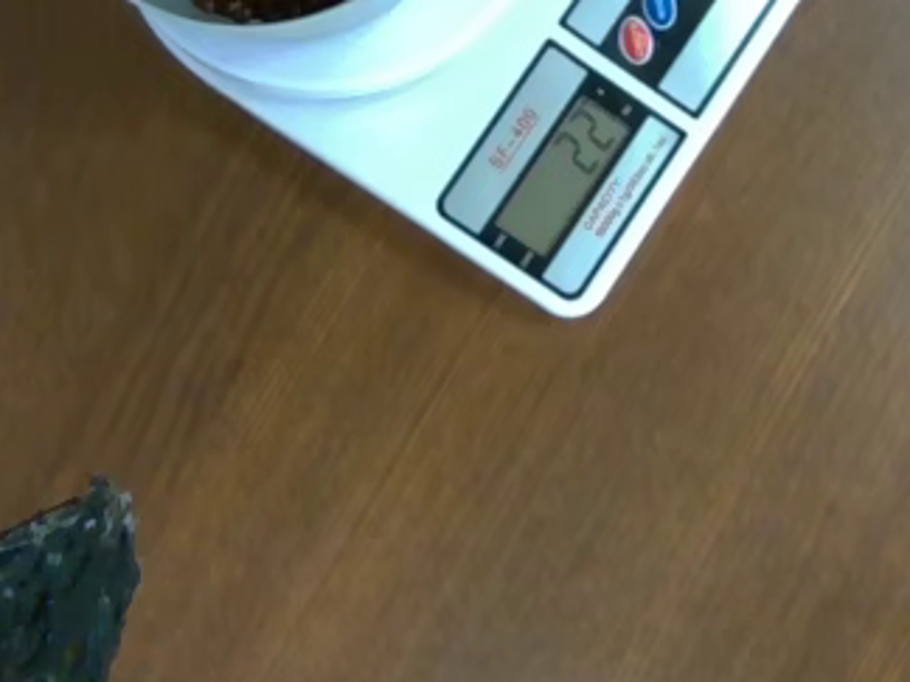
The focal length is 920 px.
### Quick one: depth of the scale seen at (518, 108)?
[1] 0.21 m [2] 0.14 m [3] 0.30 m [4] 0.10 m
3

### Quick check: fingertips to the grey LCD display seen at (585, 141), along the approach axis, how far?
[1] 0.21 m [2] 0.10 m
1

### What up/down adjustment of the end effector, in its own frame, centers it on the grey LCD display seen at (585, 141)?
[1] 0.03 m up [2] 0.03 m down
2

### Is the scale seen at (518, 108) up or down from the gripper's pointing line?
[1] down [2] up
1

